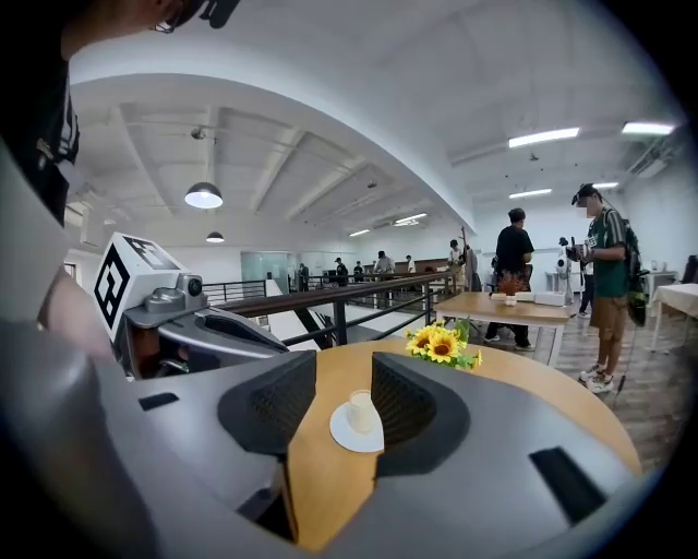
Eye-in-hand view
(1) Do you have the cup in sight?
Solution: Yes
